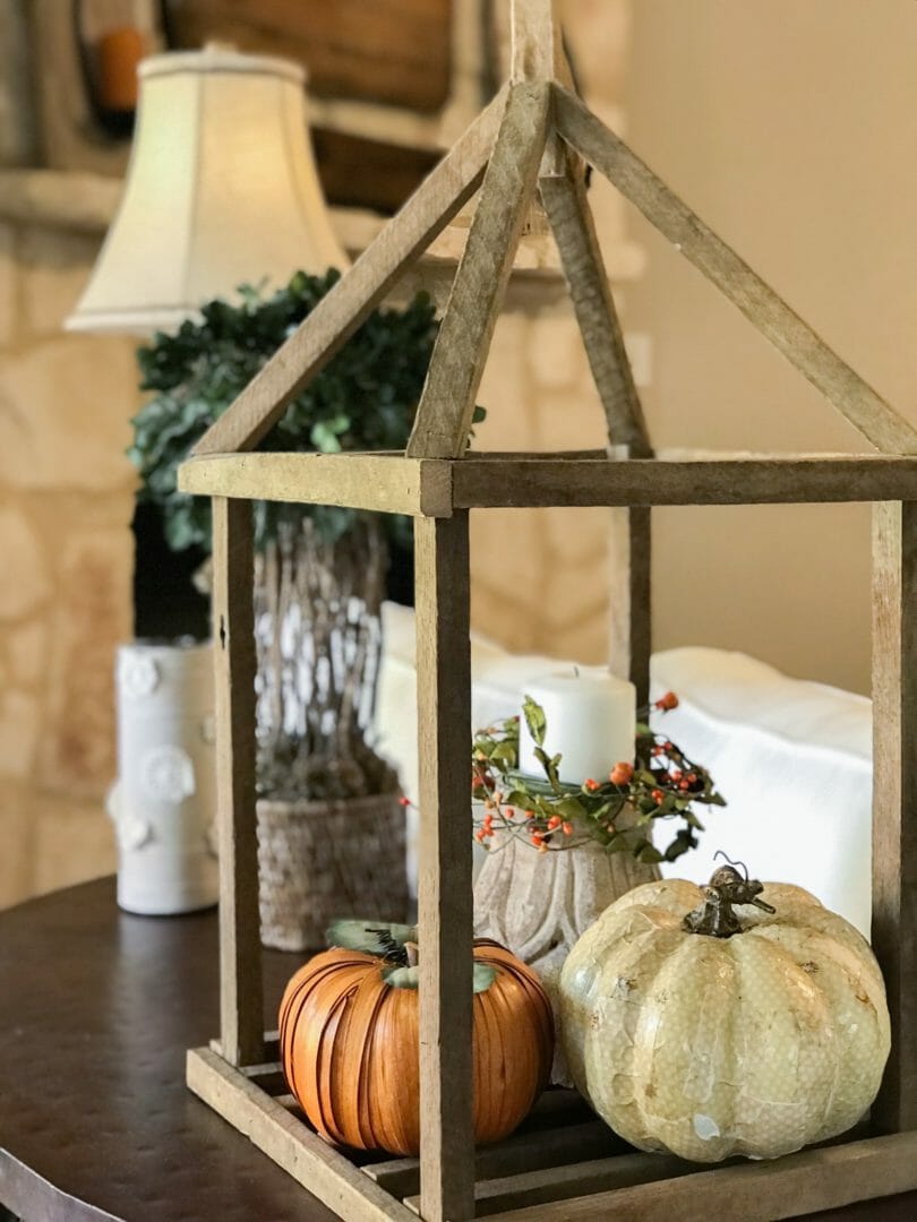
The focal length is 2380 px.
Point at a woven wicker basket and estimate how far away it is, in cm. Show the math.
Pixel: (327, 867)
Edge pixels: (260, 911), (403, 816)
Size in the image = √((403 − 260)² + (911 − 816)²) = 172 px
True size ≈ 14.7 cm
Distance = focal length × true size ÷ size in the image = 2380 × 14.7 ÷ 172 = 203.4 cm
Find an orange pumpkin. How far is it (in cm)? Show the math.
Pixel: (383, 1044)
Edge pixels: (280, 1048), (551, 1042)
Size in the image = √((551 − 280)² + (1048 − 1042)²) = 271 px
True size ≈ 17.6 cm
Distance = focal length × true size ÷ size in the image = 2380 × 17.6 ÷ 271 = 154.6 cm
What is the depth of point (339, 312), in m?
1.598
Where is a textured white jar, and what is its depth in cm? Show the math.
Pixel: (165, 777)
Edge pixels: (165, 645), (165, 914)
Size in the image = 914 − 645 = 269 px
True size ≈ 24.3 cm
Distance = focal length × true size ÷ size in the image = 2380 × 24.3 ÷ 269 = 215.0 cm
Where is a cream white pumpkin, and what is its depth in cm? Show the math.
Pixel: (723, 1023)
Edge pixels: (560, 1006), (888, 1040)
Size in the image = √((888 − 560)² + (1040 − 1006)²) = 330 px
True size ≈ 20.7 cm
Distance = focal length × true size ÷ size in the image = 2380 × 20.7 ÷ 330 = 149.3 cm
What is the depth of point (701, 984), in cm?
148.5
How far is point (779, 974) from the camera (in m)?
1.488
